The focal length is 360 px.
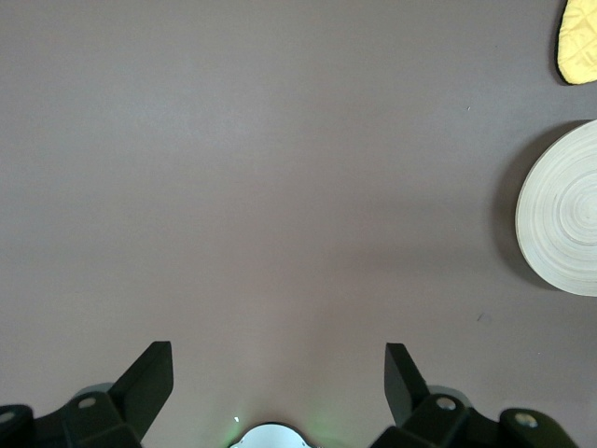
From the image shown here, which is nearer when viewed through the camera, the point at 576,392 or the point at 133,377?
the point at 133,377

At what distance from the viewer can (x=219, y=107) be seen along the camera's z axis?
611mm

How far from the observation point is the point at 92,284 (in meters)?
0.684

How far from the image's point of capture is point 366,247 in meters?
0.654

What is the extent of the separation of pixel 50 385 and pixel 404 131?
2.789 ft

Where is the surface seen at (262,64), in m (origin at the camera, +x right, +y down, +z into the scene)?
(-0.064, -0.270, 0.595)

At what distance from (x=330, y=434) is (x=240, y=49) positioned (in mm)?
750

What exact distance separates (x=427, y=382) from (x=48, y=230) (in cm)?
77.7

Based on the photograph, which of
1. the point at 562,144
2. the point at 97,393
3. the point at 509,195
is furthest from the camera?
the point at 509,195

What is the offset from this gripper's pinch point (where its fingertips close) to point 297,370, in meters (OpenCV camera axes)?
(0.002, 0.217, 0.545)

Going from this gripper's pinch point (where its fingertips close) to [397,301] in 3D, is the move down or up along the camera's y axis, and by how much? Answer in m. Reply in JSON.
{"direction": "down", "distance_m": 0.074}

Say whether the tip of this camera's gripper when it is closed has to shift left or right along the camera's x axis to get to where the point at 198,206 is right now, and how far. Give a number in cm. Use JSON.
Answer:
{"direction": "left", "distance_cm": 17.4}

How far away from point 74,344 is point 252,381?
36.1 cm

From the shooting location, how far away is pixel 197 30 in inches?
23.12

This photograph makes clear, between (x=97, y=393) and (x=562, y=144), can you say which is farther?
(x=562, y=144)

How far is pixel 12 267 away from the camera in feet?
2.237

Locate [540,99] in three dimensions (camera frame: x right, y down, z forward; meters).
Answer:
(0.397, -0.214, 0.595)

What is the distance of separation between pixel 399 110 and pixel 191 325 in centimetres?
54.5

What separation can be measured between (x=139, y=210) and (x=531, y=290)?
73.3 centimetres

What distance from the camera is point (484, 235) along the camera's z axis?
0.644m

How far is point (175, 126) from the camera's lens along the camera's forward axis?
619mm

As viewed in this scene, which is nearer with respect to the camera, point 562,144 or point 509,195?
point 562,144

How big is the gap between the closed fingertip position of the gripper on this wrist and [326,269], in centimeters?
50.3

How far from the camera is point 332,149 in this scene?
0.620 meters

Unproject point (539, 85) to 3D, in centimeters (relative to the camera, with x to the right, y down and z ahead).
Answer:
(39.2, -23.5, 59.0)

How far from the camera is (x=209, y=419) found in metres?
0.738

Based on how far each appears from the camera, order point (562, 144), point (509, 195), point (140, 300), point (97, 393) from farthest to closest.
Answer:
point (140, 300), point (509, 195), point (562, 144), point (97, 393)
